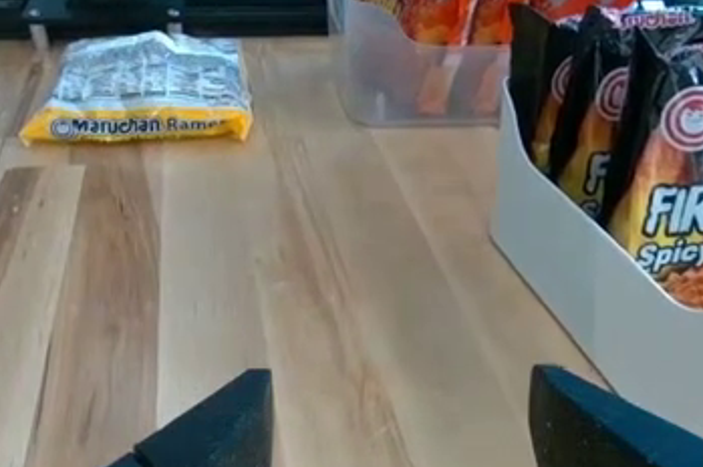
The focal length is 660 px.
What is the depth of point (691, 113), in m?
0.241
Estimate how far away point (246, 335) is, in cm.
27.9
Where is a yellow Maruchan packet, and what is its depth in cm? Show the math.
Location: (148, 85)
Opposite edges: (54, 89), (245, 85)
Apparent size = √((245 - 54)² + (89 - 85)²) = 191 px
Real size ≈ 11.9 cm
Distance from the camera = focal length × real size / apparent size = 660 × 11.9 / 191 = 41.1 cm
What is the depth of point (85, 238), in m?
0.326
